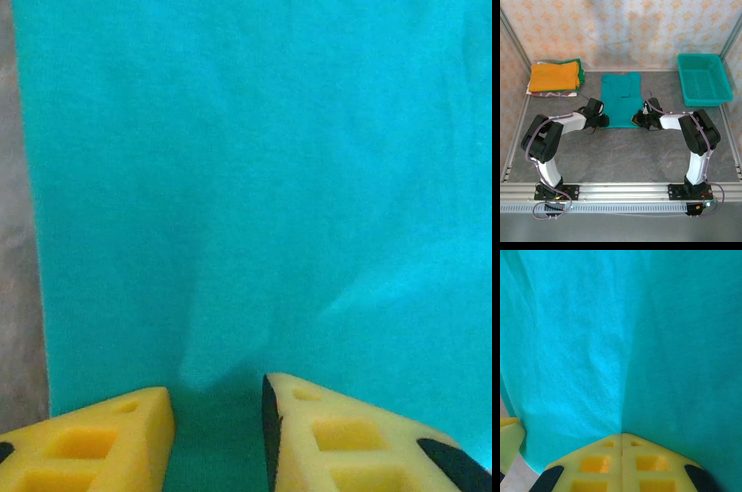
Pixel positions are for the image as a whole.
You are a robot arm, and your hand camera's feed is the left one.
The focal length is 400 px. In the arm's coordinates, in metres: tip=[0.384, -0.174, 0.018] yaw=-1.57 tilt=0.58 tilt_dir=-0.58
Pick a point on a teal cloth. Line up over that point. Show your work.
Teal cloth: pixel (295, 185)
Where the gripper would land: (207, 390)
Error right in the image ~ 0.025 m
Error up in the image ~ 0.051 m
Image right, in the arm's axes = (cos(yaw), sin(yaw)) = (cos(-1.57), sin(-1.57)) = (0.001, -1.000)
Image up, in the arm's axes = (-sin(yaw), cos(yaw)) = (1.000, 0.001)
Move = error right * image right + error up * image up = 0.025 * (0.001, -1.000) + 0.051 * (1.000, 0.001) = (0.051, -0.025) m
Target = tip + move = (0.384, -0.174) + (0.051, -0.025) = (0.435, -0.199) m
Distance to move = sqrt(0.051**2 + (-0.025)**2) = 0.057 m
Already lined up (within 0.02 m)? 0.057 >= 0.02, so no
